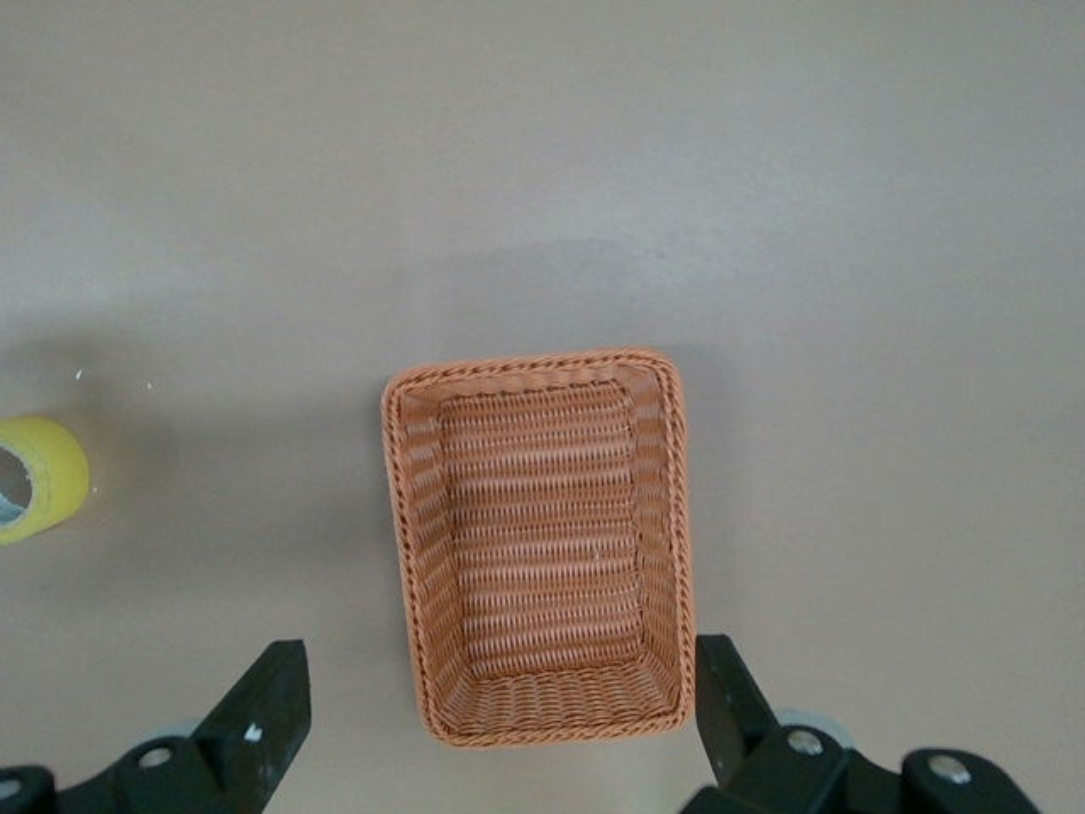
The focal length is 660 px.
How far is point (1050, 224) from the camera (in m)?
0.554
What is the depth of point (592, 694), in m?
0.587
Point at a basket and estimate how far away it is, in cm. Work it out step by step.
Pixel: (536, 467)
Opposite edges: (528, 358), (559, 740)
Span in the image = sqrt((559 - 528)**2 + (740 - 358)**2) = 383 px
Actual span ~ 32.5 cm
Depth = focal length * actual span / span in the image = 660 * 32.5 / 383 = 56.0 cm
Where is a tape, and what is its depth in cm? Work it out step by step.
Pixel: (43, 462)
Opposite edges: (44, 419), (44, 528)
Span in the image = 528 - 419 = 109 px
Actual span ~ 9.7 cm
Depth = focal length * actual span / span in the image = 660 * 9.7 / 109 = 58.7 cm
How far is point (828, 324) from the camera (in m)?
0.573
